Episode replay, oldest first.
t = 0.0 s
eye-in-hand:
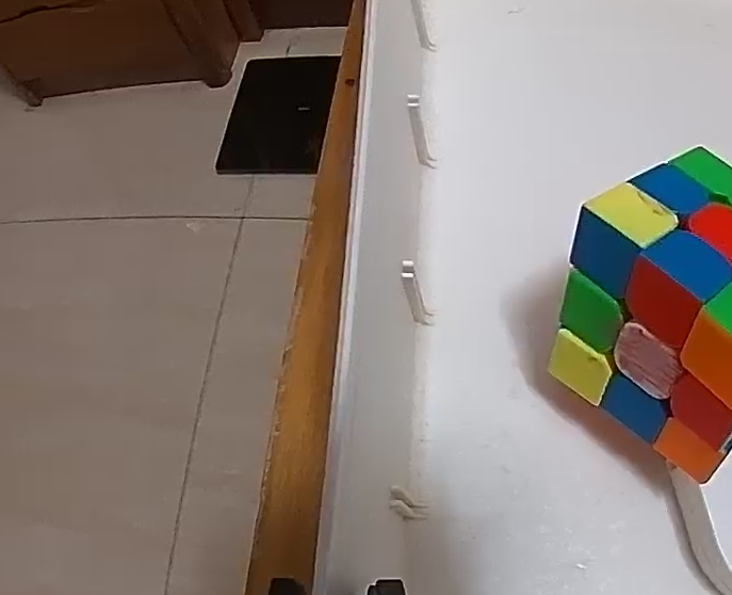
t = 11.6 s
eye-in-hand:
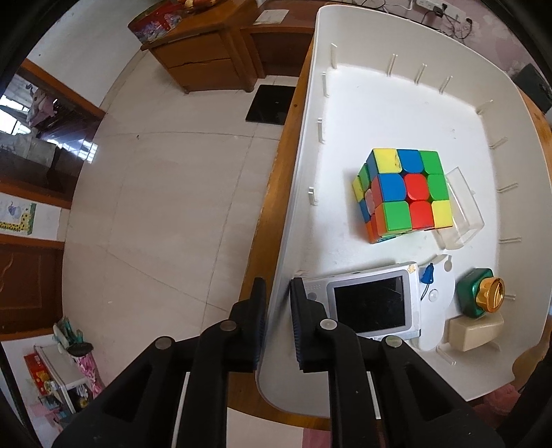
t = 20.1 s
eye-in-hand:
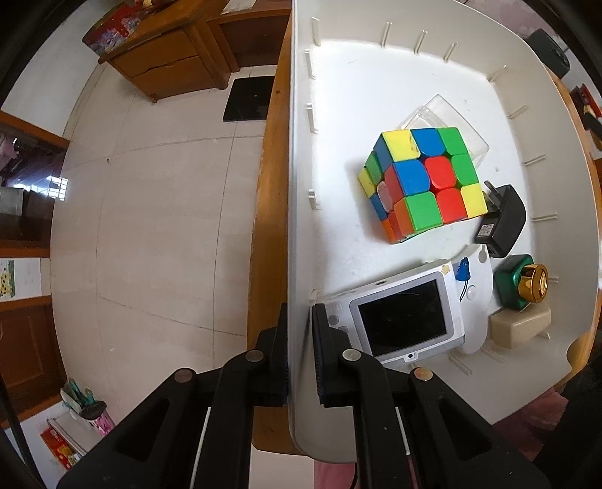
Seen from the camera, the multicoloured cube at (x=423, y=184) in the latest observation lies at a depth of 0.10m.
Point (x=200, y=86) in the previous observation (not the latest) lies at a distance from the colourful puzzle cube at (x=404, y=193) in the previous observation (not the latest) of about 1.29m.
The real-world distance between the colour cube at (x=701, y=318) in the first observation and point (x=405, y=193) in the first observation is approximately 0.09m.
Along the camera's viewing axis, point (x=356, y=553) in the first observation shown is 0.12m out.
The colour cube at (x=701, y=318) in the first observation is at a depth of 0.13m.
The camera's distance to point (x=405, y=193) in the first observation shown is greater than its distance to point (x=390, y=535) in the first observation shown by 0.03m.
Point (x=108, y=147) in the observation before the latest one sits 1.12m from the camera.
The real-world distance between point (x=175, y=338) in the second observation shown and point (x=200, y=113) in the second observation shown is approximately 1.19m.
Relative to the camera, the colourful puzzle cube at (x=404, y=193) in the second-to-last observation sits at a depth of 0.12m.
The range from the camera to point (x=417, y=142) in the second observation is 0.17m.
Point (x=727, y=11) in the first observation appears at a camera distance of 0.25m.
